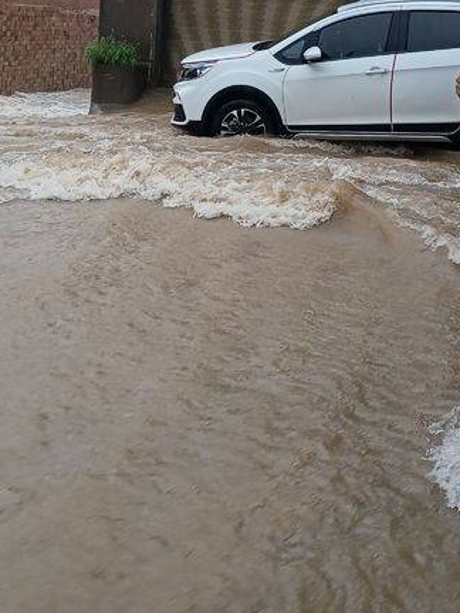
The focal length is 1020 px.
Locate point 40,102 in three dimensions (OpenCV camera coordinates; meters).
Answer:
(-3.75, -4.03, 19.85)

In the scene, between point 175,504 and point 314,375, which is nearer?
point 175,504

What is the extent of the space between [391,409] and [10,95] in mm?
18152

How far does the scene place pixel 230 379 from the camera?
471 cm

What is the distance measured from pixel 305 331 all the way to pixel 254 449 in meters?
1.49

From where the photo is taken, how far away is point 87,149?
32.3 ft

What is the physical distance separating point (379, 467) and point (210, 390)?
92cm

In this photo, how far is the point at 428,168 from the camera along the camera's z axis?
9.49 metres

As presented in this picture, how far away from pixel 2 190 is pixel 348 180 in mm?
2838

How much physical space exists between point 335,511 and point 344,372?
4.46 ft

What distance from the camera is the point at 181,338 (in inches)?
204

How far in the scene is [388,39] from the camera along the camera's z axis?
10.1 m

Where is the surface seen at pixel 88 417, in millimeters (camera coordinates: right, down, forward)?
(-574, 448, 4168)

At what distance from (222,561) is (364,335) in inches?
94.9

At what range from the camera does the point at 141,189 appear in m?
8.11

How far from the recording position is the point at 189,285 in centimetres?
601

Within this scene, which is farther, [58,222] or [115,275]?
[58,222]

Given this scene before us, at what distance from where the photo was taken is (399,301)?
6071 mm

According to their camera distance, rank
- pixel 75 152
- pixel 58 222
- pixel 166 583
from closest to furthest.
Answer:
1. pixel 166 583
2. pixel 58 222
3. pixel 75 152

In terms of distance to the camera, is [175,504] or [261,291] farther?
[261,291]

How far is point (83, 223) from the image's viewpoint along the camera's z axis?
720 centimetres

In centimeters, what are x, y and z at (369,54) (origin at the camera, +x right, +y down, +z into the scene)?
(140, -252, 1014)

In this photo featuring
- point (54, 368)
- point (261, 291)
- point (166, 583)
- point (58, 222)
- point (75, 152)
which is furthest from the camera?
point (75, 152)
